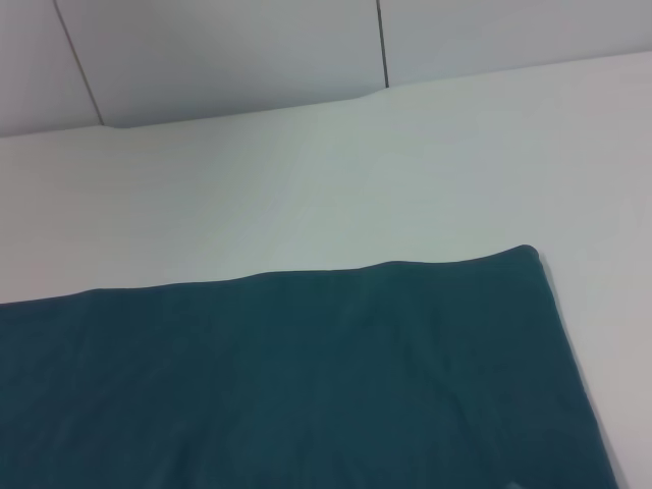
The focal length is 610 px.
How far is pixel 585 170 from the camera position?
549 millimetres

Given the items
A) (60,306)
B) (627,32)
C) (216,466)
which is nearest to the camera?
(216,466)

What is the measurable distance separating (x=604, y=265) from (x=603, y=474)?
0.176m

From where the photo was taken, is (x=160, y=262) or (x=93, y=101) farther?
(x=93, y=101)

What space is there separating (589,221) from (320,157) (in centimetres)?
28.7

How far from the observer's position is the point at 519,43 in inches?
29.37

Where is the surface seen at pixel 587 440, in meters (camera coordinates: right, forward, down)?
(0.133, 0.324, 0.101)

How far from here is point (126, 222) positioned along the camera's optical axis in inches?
23.99

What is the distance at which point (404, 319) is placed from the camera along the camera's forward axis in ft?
1.389

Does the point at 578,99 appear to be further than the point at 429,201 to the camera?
Yes

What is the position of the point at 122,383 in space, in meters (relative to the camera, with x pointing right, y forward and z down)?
(-0.140, 0.417, 0.092)

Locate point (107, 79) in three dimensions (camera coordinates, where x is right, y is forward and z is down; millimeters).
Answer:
(-293, 814, -217)

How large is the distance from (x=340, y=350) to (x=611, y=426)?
16.4cm

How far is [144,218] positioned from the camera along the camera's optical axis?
2.007 feet

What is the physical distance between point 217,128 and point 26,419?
18.02 inches

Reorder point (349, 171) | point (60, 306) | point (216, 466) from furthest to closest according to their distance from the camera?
point (349, 171), point (60, 306), point (216, 466)

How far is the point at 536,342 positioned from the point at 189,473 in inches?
8.67

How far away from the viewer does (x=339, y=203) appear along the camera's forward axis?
573 mm

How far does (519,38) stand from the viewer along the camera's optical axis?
2.434 feet

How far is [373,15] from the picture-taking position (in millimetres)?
737

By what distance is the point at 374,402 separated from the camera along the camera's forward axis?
0.367 meters

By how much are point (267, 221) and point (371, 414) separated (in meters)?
0.253
